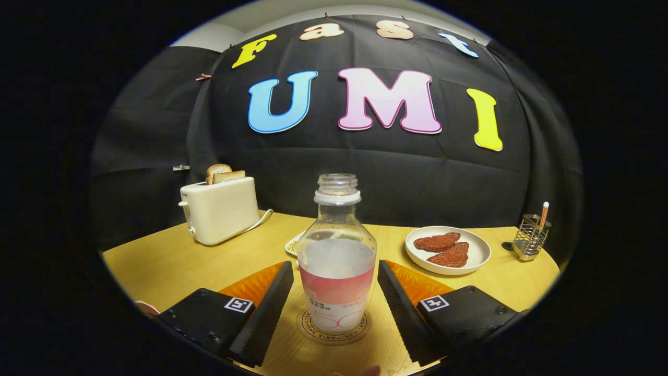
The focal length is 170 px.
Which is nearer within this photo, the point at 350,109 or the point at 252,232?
the point at 252,232

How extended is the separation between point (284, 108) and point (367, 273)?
25.57 inches

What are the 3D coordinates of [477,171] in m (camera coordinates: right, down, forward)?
(0.474, -0.094, 0.439)

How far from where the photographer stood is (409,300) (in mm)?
78

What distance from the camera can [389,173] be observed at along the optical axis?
507 mm

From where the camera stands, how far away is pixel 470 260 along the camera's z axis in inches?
9.80

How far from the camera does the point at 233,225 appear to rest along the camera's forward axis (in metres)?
0.376

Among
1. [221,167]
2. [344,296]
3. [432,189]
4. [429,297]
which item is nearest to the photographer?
[429,297]

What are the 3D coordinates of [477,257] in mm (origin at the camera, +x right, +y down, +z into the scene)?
(294, 155, 251)

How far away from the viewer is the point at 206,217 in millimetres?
300

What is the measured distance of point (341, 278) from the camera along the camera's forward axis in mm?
103

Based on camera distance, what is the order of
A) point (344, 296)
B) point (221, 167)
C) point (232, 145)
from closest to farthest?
point (344, 296), point (221, 167), point (232, 145)

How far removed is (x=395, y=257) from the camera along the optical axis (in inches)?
12.28

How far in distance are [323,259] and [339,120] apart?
0.514 metres

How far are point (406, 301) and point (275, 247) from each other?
0.325 m

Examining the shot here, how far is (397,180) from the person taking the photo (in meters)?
0.506

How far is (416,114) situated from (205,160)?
1000 millimetres

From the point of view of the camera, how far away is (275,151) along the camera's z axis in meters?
0.578

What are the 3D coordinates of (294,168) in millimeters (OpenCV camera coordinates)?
(-153, -105, 571)

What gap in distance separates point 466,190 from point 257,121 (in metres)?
0.834

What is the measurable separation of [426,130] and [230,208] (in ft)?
2.038

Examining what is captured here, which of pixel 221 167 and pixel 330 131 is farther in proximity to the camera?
pixel 330 131

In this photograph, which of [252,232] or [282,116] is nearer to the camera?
[252,232]
